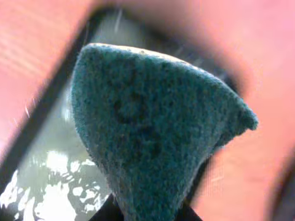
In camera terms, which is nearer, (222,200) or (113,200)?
(113,200)

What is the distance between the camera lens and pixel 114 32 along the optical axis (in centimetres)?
23.6

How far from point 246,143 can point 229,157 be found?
0.103 ft

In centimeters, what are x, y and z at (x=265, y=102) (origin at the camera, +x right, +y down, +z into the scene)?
(16.4, -1.2, 27.6)

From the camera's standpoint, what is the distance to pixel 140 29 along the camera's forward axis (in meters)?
0.24

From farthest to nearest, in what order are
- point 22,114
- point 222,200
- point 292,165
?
point 292,165
point 222,200
point 22,114

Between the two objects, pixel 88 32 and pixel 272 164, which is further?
pixel 272 164

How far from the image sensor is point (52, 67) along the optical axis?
0.22 m

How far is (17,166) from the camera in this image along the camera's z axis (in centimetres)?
20.9

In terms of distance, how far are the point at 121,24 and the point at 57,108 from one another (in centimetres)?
12.3

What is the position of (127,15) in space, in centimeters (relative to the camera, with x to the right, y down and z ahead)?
(-2.5, -11.5, 24.0)

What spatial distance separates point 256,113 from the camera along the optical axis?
0.894 ft

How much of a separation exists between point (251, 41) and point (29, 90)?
11.36 inches

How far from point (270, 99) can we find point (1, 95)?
13.18 inches

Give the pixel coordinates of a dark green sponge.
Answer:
[151,123]

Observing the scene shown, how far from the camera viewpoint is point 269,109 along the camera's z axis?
27.7 centimetres

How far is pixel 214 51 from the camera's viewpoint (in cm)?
26.3

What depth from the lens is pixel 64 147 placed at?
0.720ft
